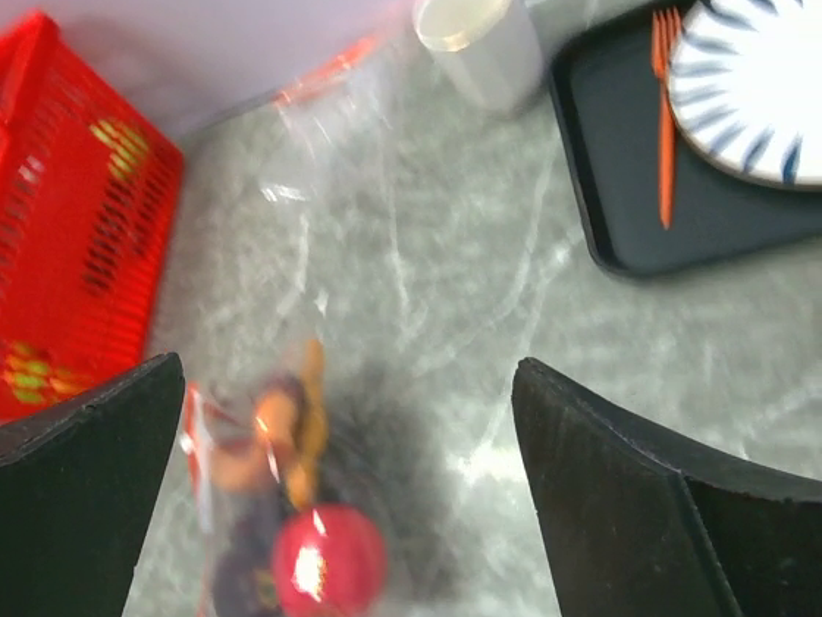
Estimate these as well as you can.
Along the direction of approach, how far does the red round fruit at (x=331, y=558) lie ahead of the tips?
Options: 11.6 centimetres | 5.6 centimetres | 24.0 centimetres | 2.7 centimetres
2.7 centimetres
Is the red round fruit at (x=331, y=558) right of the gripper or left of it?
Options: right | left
left
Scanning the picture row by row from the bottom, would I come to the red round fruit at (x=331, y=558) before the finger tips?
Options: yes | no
yes
